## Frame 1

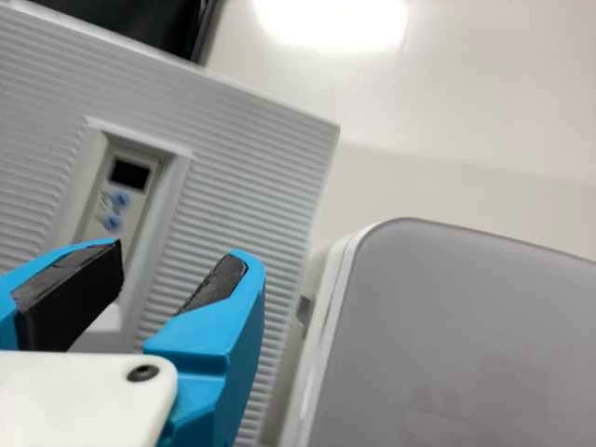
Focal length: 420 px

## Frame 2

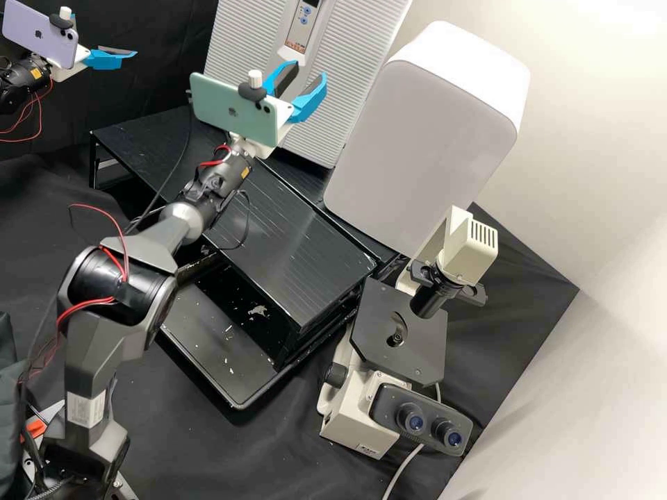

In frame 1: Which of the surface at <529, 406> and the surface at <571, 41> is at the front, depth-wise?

surface at <529, 406>

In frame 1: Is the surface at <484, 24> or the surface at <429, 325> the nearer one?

surface at <429, 325>

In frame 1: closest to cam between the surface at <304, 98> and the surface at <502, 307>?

surface at <502, 307>

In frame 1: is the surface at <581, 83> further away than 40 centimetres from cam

Yes.

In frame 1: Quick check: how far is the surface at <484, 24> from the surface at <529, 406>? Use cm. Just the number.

42.4

